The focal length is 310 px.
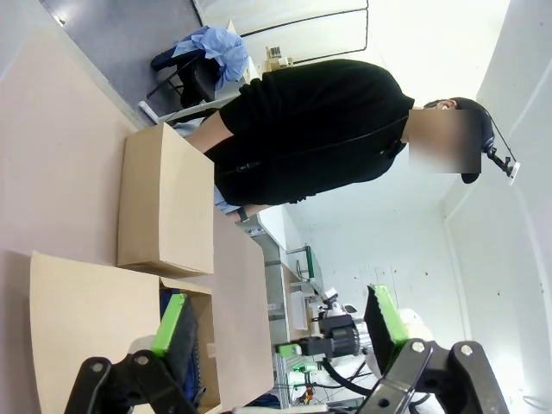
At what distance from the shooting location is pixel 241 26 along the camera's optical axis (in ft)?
10.91

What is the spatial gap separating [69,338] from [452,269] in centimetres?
411.1

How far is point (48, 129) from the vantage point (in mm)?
337

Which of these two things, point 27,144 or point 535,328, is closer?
point 27,144

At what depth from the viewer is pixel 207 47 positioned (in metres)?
2.08

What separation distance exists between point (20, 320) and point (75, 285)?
0.08m

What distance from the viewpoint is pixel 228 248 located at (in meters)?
0.95

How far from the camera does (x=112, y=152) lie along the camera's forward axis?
0.48 meters

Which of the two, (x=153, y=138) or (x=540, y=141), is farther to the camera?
(x=540, y=141)

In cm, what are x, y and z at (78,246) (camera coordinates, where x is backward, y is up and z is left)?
(-37.3, -4.8, 27.3)

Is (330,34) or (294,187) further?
(330,34)

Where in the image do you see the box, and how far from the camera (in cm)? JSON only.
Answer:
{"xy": [168, 207], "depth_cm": 47.4}

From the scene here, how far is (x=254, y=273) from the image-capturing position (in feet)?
3.77

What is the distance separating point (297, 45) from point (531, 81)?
2.65 metres

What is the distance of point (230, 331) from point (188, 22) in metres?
3.26

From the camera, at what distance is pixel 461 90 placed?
3042 millimetres

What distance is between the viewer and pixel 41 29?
1.012 feet

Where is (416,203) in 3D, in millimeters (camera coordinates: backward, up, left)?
(-3891, 102, -1872)
